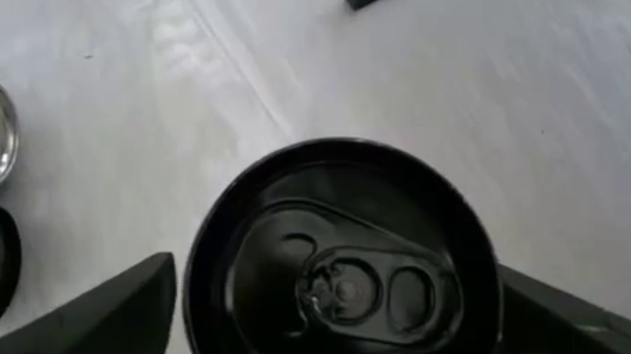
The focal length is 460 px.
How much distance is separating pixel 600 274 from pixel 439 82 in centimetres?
13.4

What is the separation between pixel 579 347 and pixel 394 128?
19.2cm

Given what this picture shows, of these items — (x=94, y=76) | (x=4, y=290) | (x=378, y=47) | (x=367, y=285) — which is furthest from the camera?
(x=378, y=47)

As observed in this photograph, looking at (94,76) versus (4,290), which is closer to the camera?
(4,290)

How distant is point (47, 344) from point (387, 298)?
2.13 inches

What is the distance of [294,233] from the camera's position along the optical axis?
0.278 feet

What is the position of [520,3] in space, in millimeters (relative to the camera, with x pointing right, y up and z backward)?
(123, 104, -289)

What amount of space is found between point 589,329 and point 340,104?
199 mm

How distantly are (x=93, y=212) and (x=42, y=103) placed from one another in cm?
6.7

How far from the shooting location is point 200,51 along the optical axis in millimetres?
254

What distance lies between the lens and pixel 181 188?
233mm

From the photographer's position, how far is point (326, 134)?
25.1 cm

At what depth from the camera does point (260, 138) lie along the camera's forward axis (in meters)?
0.246

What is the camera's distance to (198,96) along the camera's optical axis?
247 mm

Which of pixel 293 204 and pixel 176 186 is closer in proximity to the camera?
pixel 293 204

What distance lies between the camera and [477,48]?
0.909ft

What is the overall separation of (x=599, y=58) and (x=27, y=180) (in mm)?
329

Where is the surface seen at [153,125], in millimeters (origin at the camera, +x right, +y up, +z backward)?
(-87, 27, -240)

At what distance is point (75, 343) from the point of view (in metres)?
0.058

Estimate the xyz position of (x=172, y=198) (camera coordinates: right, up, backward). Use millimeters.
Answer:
(-74, -11, -231)

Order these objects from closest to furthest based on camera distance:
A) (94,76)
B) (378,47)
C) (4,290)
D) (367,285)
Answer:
(367,285)
(4,290)
(94,76)
(378,47)

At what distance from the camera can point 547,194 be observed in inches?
10.19
